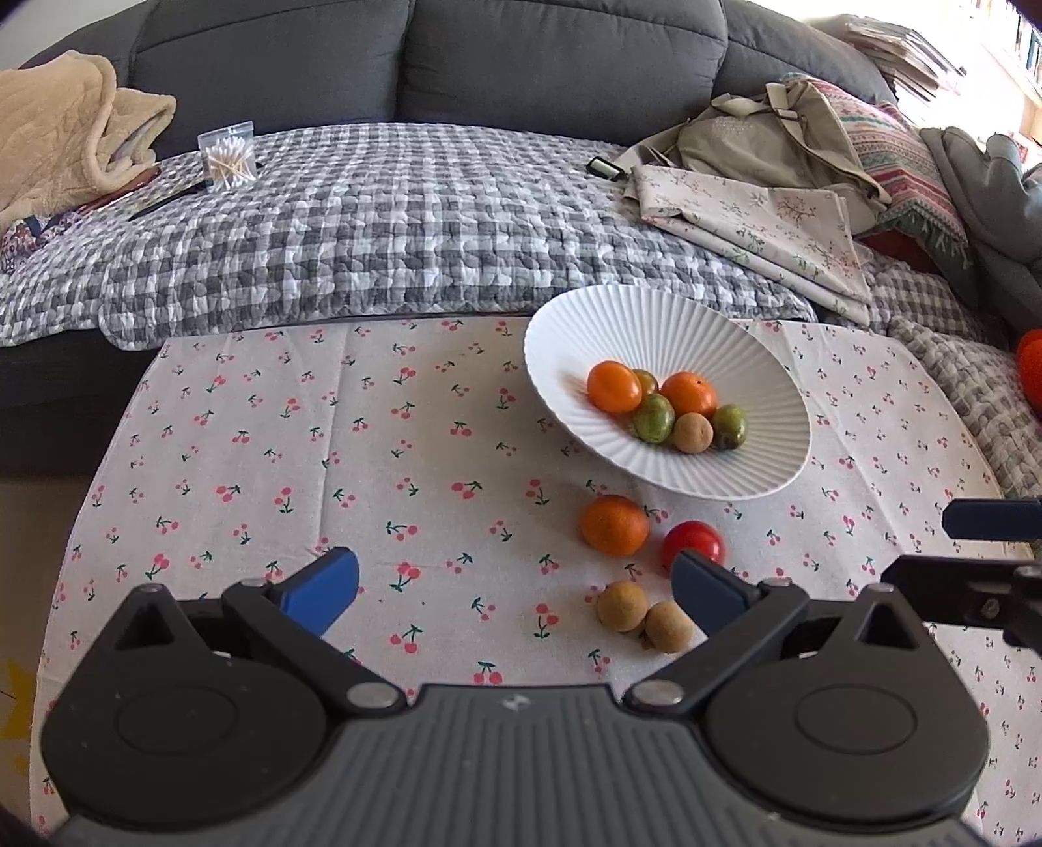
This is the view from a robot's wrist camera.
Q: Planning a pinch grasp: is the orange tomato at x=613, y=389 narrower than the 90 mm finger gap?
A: yes
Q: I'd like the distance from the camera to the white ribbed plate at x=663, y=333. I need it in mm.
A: about 382 mm
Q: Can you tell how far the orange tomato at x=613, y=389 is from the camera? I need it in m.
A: about 0.306 m
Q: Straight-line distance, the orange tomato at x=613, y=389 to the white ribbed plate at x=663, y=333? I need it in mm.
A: about 112 mm
